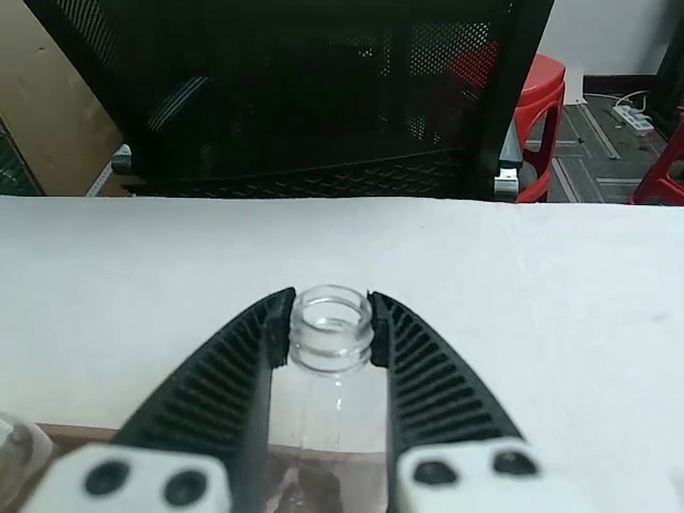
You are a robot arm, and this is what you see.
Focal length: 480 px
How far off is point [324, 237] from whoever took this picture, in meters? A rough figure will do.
0.37 meters.
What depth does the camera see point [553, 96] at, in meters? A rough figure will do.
1.22 meters.
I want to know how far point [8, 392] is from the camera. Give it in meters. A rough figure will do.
0.27 meters.
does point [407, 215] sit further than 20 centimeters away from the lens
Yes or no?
Yes.
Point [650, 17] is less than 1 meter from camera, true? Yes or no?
No.
